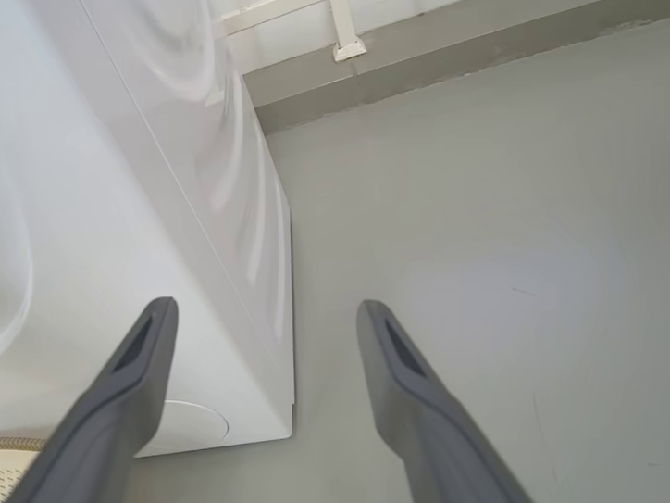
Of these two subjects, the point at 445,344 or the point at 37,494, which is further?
the point at 445,344

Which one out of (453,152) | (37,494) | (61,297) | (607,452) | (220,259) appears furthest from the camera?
(453,152)

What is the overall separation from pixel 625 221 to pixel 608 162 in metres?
0.116

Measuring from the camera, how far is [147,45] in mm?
283

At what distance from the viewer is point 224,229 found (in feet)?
1.211

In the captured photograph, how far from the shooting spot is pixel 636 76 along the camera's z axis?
30.87 inches

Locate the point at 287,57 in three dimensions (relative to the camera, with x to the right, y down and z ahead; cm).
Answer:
(-10.5, -43.0, 98.6)

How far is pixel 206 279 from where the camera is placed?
12.22 inches

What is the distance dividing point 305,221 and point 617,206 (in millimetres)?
397

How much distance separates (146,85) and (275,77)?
29.20 inches

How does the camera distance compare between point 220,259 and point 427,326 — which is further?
point 427,326

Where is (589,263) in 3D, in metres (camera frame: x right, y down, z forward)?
(0.273, 0.013, 0.545)

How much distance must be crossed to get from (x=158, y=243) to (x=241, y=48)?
2.693 ft

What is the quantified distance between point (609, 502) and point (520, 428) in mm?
78

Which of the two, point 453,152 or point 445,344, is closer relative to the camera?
point 445,344

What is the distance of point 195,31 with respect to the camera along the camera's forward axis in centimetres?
40.3

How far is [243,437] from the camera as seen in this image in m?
0.435

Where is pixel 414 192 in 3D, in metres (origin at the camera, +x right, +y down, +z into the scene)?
(0.116, -0.089, 0.711)

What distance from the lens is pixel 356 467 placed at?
1.436ft

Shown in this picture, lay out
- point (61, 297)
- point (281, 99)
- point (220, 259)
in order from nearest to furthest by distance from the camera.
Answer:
point (61, 297) → point (220, 259) → point (281, 99)

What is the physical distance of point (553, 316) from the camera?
20.05 inches

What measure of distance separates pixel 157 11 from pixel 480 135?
581 millimetres

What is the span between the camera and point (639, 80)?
77.4cm
